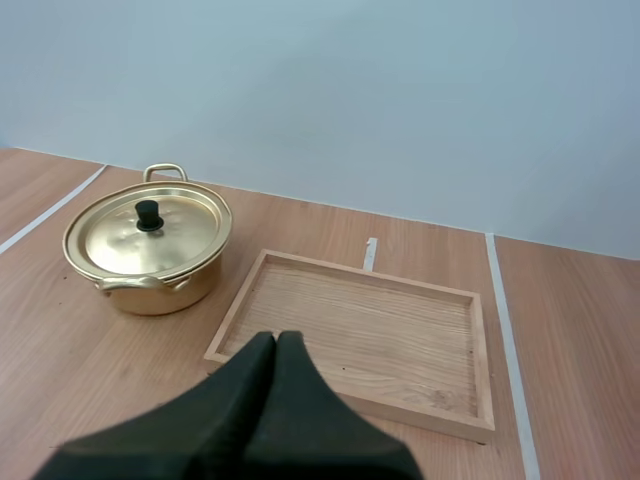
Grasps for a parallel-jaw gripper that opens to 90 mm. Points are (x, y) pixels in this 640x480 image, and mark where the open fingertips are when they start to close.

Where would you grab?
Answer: [[338, 413], [345, 381]]

